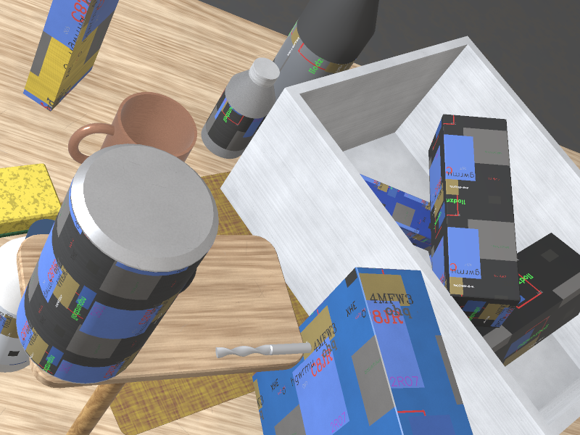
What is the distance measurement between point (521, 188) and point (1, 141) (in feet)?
1.906

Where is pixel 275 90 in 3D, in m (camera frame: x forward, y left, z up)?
(0.997, 0.016, 0.142)

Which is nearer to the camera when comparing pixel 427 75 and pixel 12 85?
pixel 12 85

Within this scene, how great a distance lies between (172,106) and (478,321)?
0.369 metres

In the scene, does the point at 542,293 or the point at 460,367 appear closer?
the point at 460,367

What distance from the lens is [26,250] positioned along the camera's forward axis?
0.484 m

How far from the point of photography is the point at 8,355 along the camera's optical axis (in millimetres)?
737

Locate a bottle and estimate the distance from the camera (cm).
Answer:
(241, 109), 95.1 cm

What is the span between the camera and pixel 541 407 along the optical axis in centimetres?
100.3

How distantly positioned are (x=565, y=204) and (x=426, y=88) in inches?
8.54

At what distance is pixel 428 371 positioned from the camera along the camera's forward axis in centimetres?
68.4

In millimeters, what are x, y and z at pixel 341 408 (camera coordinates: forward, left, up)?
(717, -41, -153)

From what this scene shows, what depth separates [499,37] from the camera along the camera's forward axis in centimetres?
261.3

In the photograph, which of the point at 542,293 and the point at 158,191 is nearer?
the point at 158,191

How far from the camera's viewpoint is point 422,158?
114.1cm

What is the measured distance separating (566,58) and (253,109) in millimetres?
2003

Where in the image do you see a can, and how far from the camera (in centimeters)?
[114, 261], 36.5 centimeters

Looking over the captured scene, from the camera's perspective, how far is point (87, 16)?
0.844 meters

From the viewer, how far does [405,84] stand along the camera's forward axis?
3.371 feet
